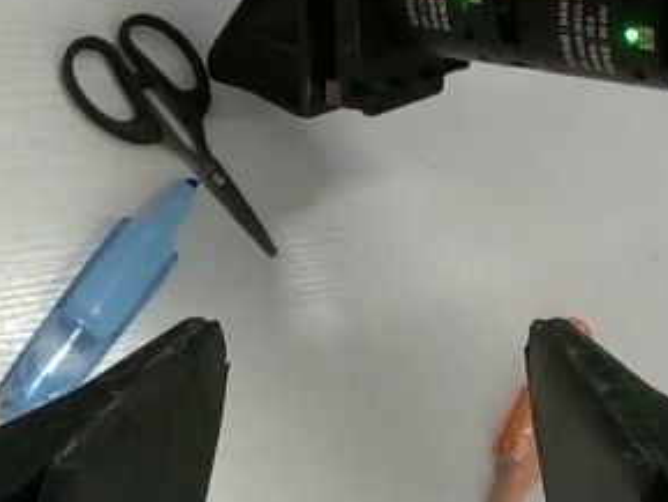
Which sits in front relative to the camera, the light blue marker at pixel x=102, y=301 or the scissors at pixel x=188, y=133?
light blue marker
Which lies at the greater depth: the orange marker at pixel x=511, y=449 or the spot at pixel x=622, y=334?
spot at pixel x=622, y=334
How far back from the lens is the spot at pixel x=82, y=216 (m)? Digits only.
0.347
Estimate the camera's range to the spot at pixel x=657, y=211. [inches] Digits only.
19.8
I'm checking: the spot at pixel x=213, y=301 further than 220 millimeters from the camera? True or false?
true
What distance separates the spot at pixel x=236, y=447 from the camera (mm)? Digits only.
342
